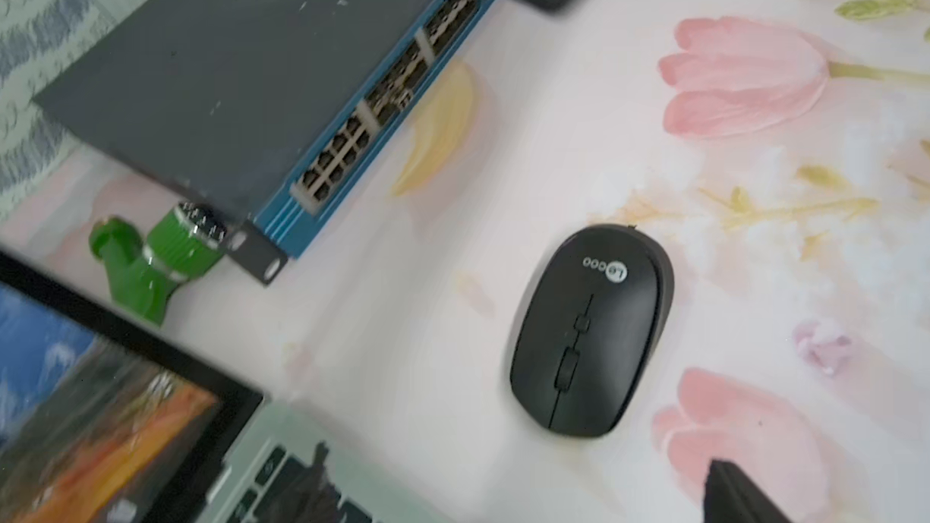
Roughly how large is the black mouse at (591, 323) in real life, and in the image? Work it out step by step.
Physical span ~ 9.2 cm
Edges: (544, 426), (635, 230)
Span in pixels = sqrt((635 - 544)**2 + (426 - 230)**2) = 216 px
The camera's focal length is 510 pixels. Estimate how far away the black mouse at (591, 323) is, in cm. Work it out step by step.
Distance from the camera = focal length * physical span / span in pixels = 510 * 9.2 / 216 = 21.7 cm
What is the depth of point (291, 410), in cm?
25.4
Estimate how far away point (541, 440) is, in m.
0.23
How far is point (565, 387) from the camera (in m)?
0.22
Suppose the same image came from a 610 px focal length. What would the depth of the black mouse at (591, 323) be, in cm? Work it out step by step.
Distance from the camera = focal length * physical span / span in pixels = 610 * 9.2 / 216 = 26.0 cm
